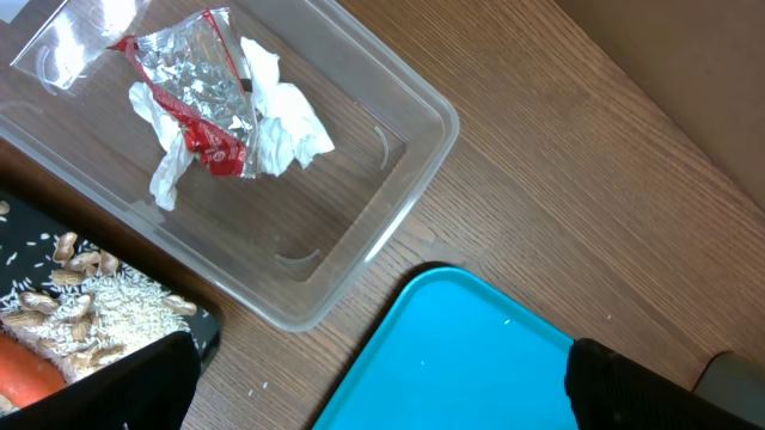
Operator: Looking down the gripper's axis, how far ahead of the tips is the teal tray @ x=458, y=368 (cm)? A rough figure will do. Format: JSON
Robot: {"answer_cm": 19}
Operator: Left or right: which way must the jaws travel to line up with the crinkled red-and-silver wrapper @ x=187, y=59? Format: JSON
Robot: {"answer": "left"}
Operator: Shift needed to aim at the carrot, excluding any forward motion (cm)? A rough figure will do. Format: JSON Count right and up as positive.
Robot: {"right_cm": -26, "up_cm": -16}
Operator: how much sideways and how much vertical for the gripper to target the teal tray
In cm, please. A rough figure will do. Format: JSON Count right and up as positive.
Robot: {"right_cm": 7, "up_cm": -22}
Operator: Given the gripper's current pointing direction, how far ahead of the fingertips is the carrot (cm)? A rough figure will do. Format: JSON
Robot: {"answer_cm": 13}
